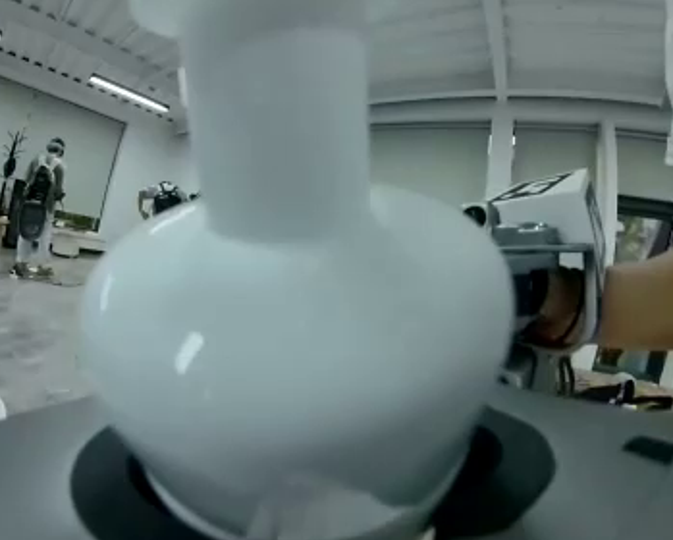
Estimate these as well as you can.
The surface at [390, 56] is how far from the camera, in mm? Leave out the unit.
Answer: 2262
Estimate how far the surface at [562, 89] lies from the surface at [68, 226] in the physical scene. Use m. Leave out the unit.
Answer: 7.009
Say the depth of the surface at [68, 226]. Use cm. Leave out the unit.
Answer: 386.3
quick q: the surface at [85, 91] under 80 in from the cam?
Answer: No.
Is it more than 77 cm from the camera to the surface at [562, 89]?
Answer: Yes.
